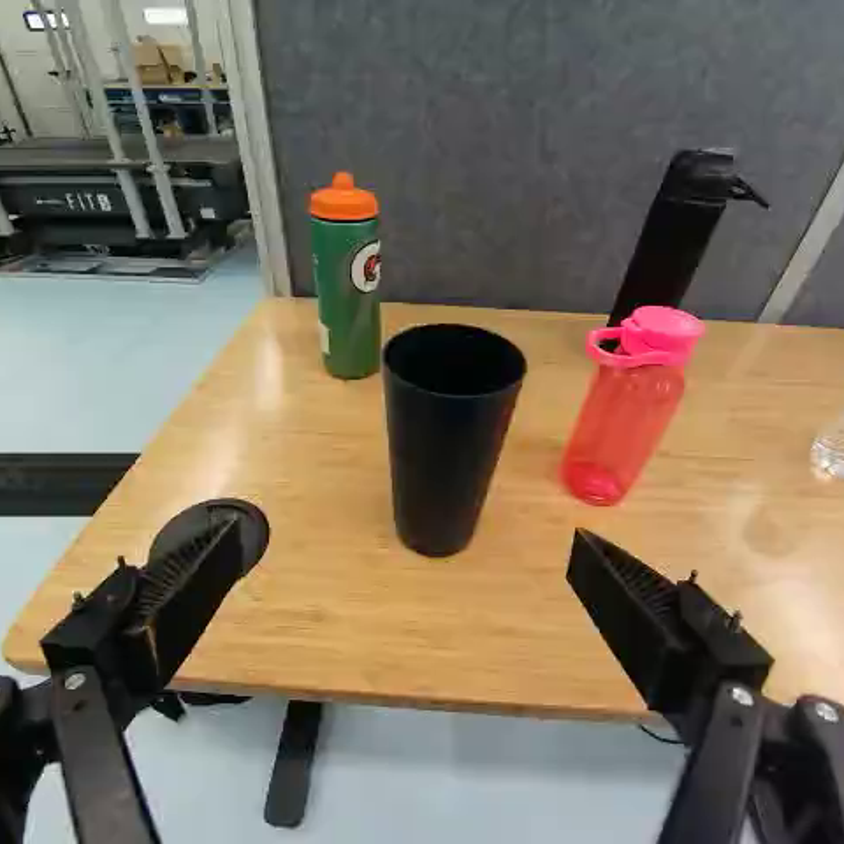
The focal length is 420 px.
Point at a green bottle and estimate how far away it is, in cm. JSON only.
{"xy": [349, 317], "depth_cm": 47.7}
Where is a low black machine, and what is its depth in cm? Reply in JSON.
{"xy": [92, 238], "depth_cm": 246.4}
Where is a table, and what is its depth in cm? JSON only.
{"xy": [303, 616], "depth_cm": 30.3}
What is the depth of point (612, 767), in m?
0.797
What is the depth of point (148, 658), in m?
0.116
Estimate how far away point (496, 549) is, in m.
0.351
